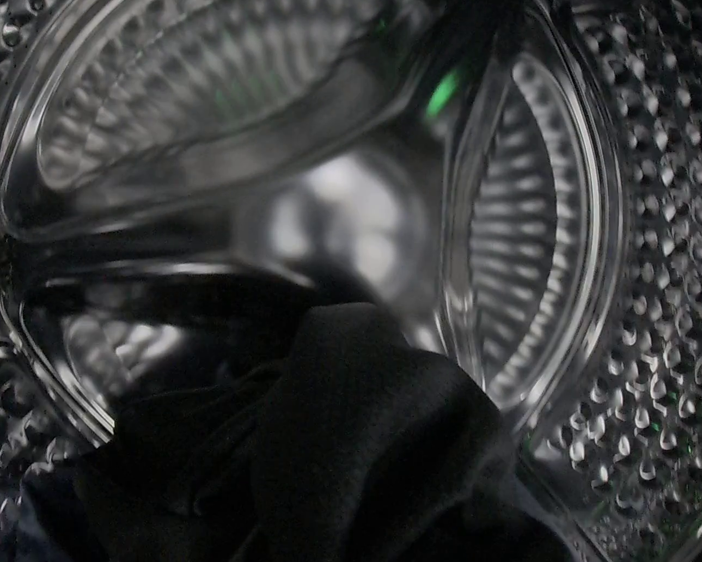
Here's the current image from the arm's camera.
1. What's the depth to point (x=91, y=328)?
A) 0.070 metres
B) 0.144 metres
B) 0.144 metres
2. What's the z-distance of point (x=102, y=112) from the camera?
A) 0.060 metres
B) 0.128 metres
B) 0.128 metres
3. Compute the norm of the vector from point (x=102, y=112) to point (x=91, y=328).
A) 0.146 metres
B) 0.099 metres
A) 0.146 metres
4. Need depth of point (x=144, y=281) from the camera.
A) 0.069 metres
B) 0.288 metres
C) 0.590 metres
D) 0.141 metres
D) 0.141 metres
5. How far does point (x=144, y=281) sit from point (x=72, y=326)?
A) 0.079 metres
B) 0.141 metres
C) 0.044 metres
A) 0.079 metres
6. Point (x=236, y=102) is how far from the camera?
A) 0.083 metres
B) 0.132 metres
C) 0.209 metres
B) 0.132 metres
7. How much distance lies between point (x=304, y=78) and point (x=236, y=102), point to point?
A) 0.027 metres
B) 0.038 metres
B) 0.038 metres
